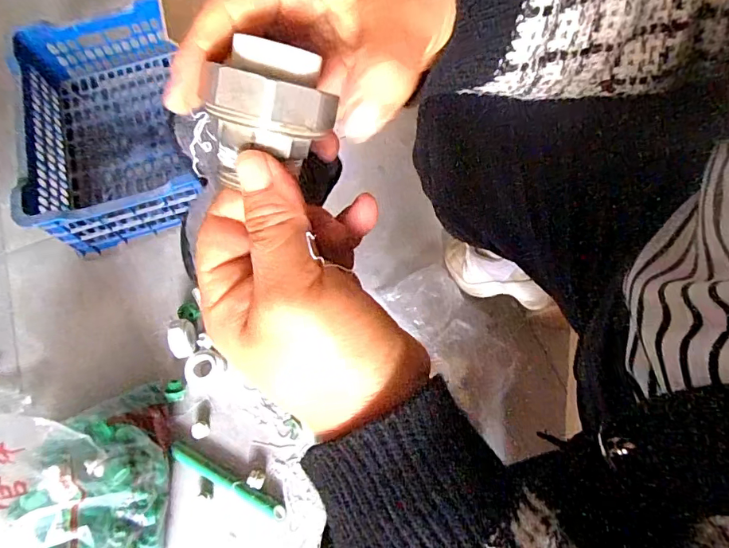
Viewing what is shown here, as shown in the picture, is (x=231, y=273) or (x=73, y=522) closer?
(x=231, y=273)

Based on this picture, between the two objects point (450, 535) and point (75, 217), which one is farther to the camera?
point (75, 217)

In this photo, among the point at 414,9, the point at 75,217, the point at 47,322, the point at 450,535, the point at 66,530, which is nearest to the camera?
the point at 450,535

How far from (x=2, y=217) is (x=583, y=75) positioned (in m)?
0.97

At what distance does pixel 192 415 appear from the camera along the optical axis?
0.70 meters

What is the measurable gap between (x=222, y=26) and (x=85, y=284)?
763 millimetres

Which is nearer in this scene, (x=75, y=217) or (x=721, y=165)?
(x=721, y=165)

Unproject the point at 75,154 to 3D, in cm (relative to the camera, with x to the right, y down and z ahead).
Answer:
(-52.8, -21.7, 83.8)

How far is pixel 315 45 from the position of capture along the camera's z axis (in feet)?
0.69

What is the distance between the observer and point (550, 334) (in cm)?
74.6

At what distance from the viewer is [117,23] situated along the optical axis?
81.7 centimetres

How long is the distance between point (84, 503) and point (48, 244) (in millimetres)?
464

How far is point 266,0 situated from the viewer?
17.3 cm

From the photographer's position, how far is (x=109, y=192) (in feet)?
2.72

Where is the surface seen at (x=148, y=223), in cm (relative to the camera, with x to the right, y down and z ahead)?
(-36.4, -8.5, 77.4)

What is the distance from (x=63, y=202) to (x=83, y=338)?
230 mm

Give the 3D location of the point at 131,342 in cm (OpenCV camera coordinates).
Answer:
(-38.7, 11.4, 76.3)

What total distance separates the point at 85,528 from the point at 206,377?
0.24m

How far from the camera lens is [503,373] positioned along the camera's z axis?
2.288ft

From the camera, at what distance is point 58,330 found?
77.0 cm

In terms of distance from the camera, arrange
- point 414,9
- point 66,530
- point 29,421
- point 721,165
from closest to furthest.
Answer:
point 414,9, point 721,165, point 66,530, point 29,421

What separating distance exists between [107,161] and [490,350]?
0.75 m

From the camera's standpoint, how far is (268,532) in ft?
2.11
